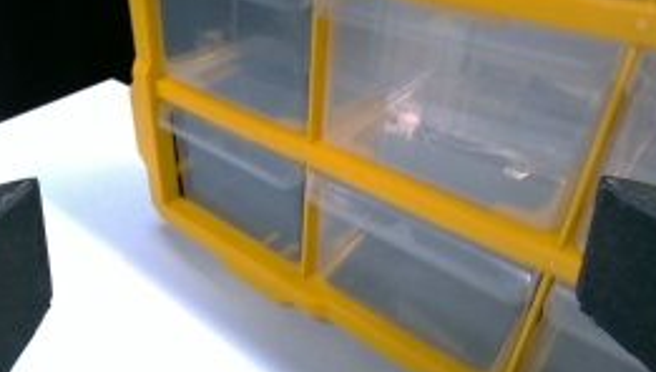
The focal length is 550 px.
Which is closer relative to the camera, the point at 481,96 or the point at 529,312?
the point at 481,96

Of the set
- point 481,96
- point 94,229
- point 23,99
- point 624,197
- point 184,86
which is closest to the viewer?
point 624,197

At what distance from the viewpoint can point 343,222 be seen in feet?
0.965

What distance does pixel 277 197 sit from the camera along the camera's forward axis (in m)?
0.316

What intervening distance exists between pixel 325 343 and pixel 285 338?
24 millimetres

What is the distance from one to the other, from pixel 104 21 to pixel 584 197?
1.625 metres

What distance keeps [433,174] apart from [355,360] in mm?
128

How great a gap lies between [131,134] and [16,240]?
452 mm

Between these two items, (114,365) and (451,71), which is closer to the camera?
(451,71)

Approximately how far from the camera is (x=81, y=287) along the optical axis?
345 mm

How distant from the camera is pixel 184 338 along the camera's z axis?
0.320 m

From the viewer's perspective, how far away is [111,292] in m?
0.343

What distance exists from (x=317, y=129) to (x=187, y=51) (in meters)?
0.100

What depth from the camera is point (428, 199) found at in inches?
9.77

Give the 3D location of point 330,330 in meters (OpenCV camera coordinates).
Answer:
(0.000, 0.086, 0.332)

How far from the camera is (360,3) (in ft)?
0.734

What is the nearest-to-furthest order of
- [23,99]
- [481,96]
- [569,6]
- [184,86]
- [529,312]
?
[569,6] < [481,96] < [529,312] < [184,86] < [23,99]

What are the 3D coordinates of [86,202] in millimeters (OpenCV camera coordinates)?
(-193, 13, 418)

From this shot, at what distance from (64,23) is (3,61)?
0.200 metres

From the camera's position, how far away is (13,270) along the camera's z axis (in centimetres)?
7.8

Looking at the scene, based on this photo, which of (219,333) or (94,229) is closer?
(219,333)

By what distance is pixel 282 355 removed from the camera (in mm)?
315

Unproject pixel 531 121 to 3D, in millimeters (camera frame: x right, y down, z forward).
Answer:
(74, -24, 210)
